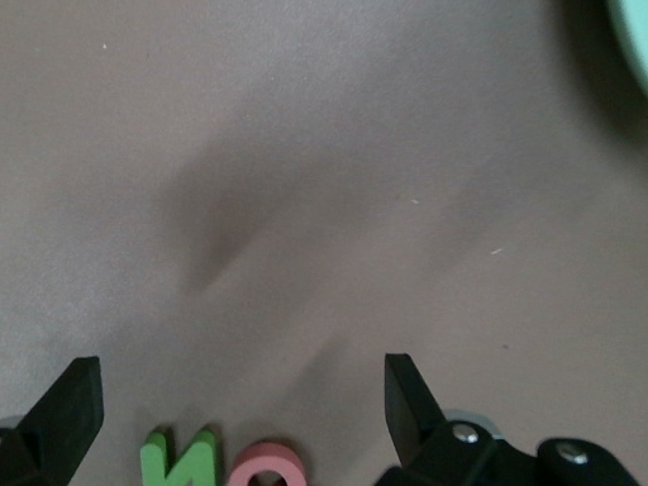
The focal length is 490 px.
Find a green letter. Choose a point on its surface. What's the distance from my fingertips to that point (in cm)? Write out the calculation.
Where the fingertips would meet: pixel (242, 365), depth ≈ 16.4 cm
Green letter: pixel (194, 468), depth ≈ 20.2 cm
Forward = object depth - fingertip depth = 20.2 - 16.4 = 3.8 cm
Right of the fingertips ≈ -2.3 cm
Down from the fingertips ≈ 5.8 cm
Distance = √(forward² + right² + down²) = √(3.8² + (-2.3)² + 5.8²) = 7.3 cm
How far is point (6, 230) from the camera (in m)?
0.19
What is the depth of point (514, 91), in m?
0.19
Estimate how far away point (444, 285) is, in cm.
19.9
